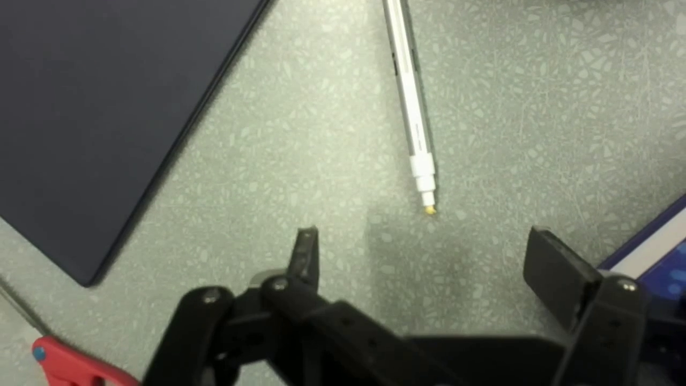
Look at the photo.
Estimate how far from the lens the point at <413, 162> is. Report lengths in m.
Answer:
0.192 metres
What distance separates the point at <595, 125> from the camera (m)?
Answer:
0.175 metres
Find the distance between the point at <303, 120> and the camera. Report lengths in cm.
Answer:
21.4 centimetres
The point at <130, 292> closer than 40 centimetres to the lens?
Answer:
Yes
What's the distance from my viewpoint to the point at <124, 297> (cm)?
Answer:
25.5 centimetres
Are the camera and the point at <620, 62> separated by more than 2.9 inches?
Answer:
Yes
